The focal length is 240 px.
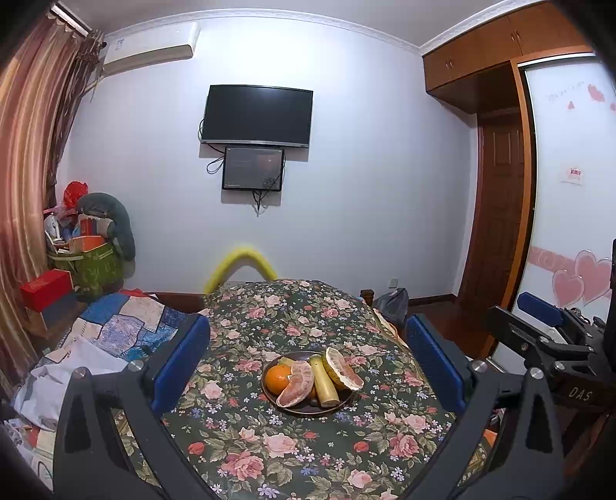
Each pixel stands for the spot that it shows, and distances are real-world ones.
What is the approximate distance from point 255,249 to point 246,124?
87.5 cm

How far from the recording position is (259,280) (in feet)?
5.605

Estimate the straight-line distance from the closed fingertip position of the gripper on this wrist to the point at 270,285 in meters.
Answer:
0.774

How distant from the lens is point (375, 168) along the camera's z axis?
5.602 feet

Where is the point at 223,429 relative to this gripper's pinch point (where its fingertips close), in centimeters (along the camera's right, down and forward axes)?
(-14.3, 27.1, 16.2)

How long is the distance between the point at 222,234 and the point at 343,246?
2.945 ft

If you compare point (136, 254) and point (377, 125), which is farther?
point (377, 125)

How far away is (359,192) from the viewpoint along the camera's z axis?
1.726m

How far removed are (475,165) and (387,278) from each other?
1486 millimetres

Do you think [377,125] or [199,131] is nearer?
[199,131]

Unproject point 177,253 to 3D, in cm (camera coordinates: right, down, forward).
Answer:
(-94.7, 3.7, 152.6)

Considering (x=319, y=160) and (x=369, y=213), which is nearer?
(x=319, y=160)

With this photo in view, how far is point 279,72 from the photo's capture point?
1.373 meters

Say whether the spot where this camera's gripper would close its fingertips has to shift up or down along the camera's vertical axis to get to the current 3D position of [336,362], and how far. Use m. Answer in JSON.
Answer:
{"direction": "down", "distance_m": 0.189}

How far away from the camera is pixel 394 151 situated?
1707 mm

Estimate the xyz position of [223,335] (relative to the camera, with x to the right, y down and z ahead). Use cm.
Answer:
(-25.3, 25.7, 63.7)

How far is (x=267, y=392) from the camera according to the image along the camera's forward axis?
1.322 ft

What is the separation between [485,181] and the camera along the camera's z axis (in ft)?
5.738

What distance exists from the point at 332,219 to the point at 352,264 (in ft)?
1.317

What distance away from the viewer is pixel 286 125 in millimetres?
1433

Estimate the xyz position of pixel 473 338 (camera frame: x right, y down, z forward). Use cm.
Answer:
(138.6, 75.9, 153.3)

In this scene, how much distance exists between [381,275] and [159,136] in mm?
2078

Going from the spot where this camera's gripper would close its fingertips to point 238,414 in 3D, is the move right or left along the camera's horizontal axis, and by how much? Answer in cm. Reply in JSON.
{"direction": "left", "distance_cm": 12.7}

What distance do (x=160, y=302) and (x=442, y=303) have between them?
248.6cm

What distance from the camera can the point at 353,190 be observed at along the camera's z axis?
5.617 ft
